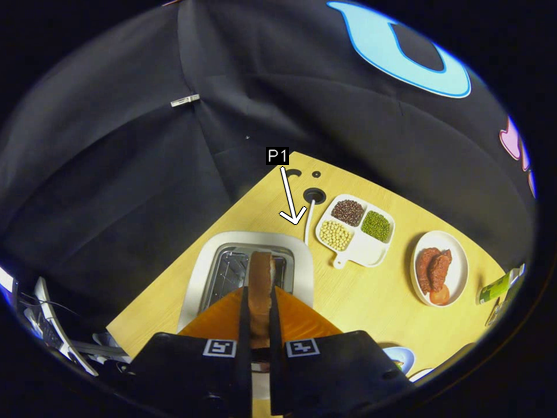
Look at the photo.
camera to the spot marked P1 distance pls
~41.1 centimetres.

